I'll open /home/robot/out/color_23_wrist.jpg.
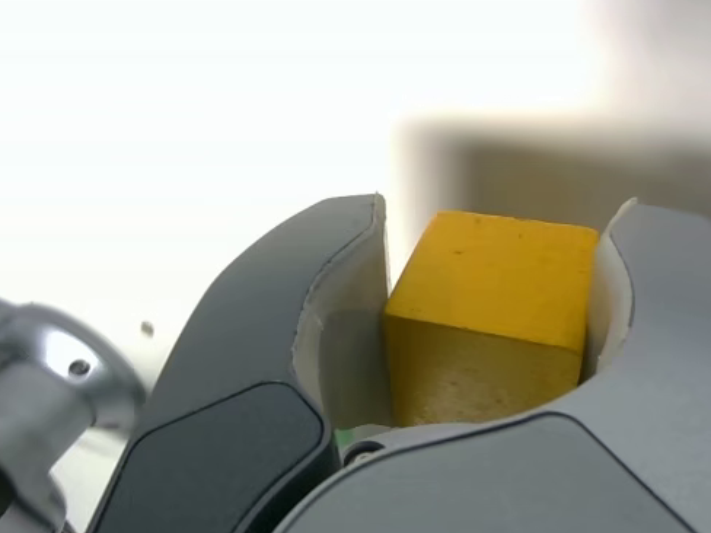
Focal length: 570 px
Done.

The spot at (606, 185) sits 162 millimetres from the camera.
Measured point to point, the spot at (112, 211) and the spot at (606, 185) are 213 millimetres apart.
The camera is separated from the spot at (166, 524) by 63 millimetres.
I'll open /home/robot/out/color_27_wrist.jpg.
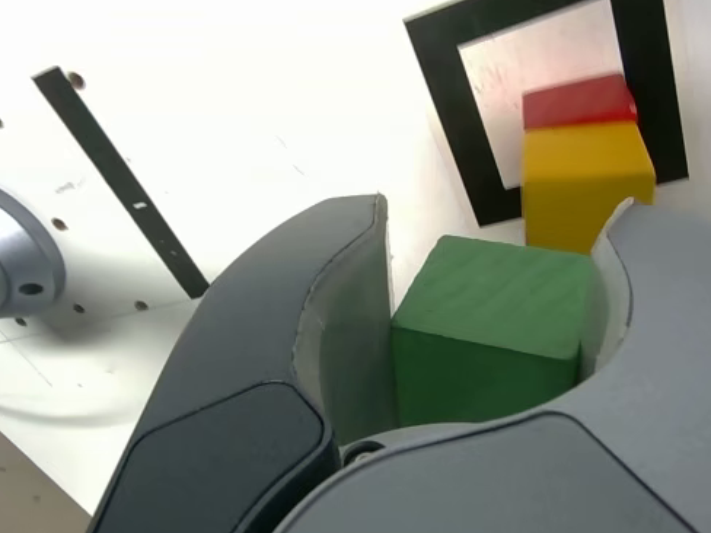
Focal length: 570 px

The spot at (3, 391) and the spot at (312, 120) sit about 380 millimetres from each other.
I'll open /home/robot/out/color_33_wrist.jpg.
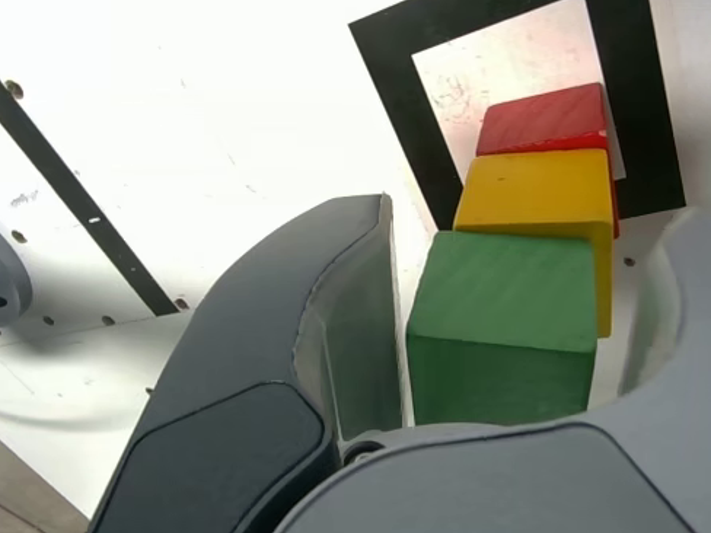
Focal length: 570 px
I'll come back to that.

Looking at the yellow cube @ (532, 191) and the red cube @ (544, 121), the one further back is the red cube.
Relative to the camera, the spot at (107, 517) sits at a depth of 65 millimetres.
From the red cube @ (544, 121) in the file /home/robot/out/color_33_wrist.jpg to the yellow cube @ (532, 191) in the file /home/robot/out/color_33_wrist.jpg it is 41 millimetres.
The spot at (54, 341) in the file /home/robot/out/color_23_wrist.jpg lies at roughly 346 millimetres from the camera.
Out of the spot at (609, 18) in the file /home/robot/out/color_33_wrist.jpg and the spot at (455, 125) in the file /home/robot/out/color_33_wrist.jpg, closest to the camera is the spot at (609, 18) in the file /home/robot/out/color_33_wrist.jpg.
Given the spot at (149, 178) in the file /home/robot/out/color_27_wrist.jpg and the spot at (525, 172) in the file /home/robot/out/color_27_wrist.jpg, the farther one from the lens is the spot at (149, 178) in the file /home/robot/out/color_27_wrist.jpg.
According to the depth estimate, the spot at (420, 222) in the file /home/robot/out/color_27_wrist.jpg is 292 millimetres from the camera.
